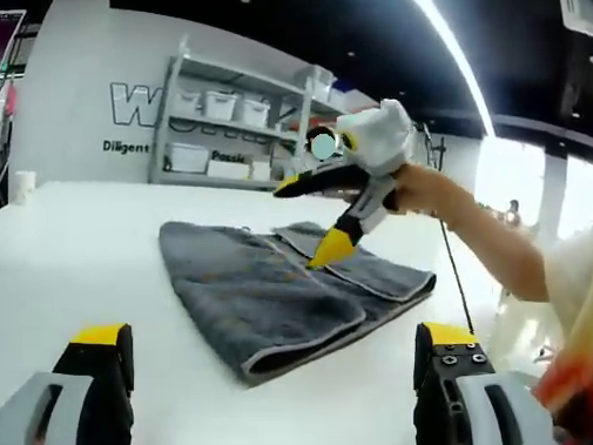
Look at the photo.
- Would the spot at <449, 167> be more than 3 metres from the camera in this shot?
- Yes.
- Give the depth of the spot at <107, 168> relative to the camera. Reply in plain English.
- Somewhere near 2.0 metres.
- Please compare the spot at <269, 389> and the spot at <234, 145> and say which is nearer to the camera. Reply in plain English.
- It looks like the spot at <269, 389> is nearer.
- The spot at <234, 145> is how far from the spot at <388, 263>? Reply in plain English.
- My estimate is 2.8 metres.
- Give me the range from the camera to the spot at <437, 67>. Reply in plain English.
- It's 2.7 metres away.
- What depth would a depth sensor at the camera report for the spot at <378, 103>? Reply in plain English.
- Looks like 4.3 metres.
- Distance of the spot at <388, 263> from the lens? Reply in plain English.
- Roughly 0.4 metres.
